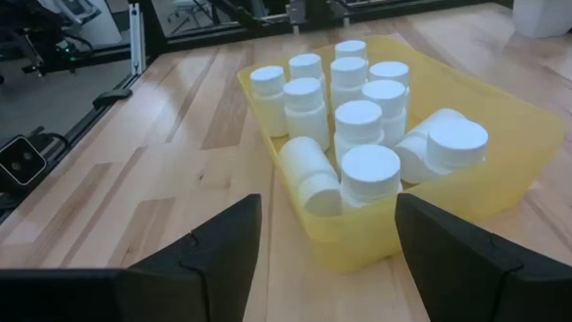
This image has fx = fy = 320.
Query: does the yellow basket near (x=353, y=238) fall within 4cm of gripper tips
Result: Nope
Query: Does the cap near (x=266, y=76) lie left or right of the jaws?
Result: Left, I think.
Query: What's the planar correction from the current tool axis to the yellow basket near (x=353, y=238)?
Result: You'd move 2.1cm right and 6.1cm down.
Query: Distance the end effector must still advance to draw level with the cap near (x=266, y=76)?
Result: Estimated 23.7cm.
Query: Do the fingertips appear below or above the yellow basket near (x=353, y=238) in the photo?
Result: In the photo, the fingertips are above the yellow basket near (x=353, y=238).
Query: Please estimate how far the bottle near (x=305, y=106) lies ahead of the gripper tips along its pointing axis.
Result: That'd be 18.9cm.
